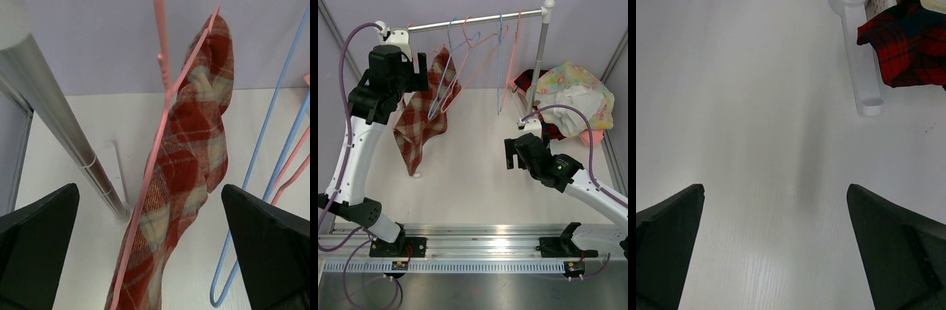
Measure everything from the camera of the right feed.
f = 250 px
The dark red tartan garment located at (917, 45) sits 0.21 meters from the gripper's fingertips.
